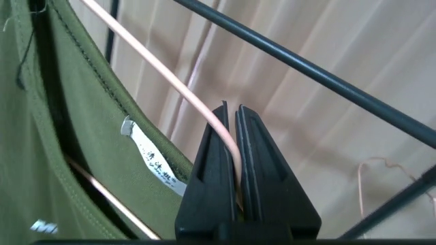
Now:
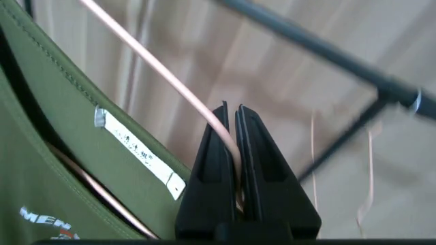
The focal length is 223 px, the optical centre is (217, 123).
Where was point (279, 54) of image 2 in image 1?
[325, 102]
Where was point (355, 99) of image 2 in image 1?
[407, 154]
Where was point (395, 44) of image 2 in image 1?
out of view
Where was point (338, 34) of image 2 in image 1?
[389, 88]
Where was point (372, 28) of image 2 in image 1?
[429, 84]
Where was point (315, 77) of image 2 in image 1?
[362, 127]
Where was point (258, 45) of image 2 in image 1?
[304, 92]
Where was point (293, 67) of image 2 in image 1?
[339, 115]
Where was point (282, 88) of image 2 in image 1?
[326, 136]
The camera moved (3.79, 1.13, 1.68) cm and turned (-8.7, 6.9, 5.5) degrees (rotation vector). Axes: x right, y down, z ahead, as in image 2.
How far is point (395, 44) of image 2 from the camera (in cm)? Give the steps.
In image 1: out of view, so can't triangulate
Depth ≈ 45.8 cm
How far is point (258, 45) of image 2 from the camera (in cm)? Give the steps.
In image 1: (304, 92)
Lens distortion: small
Corrected for the turn = (304, 92) rotated by (8.7, -6.9, -5.5) degrees = (272, 51)
Shift in x = 272 − 258 = 14 px
Pixels from centre = 272 − 217 = 55 px
Depth = (focal length × move right − pixels from centre × move ahead) / shift = (223 × 3.79 − 55 × 1.68) / 14 = (845.17 − 92.4) / 14 = 752.77 / 14 = 53.8 cm
